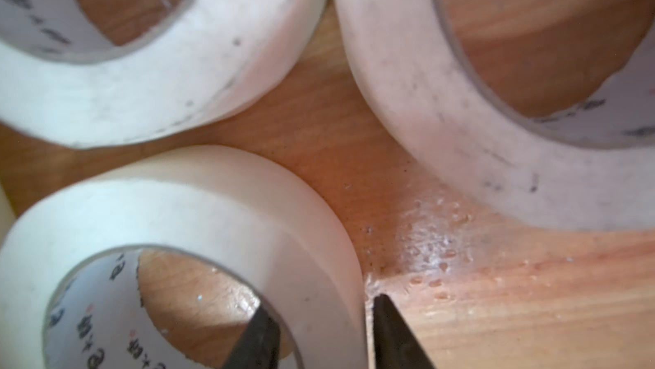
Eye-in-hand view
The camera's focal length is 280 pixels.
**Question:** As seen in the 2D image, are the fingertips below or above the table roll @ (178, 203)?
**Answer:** In the 2D image, the fingertips are below the table roll @ (178, 203).

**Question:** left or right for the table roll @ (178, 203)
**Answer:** With the gripper as reference, the table roll @ (178, 203) sits to the left.

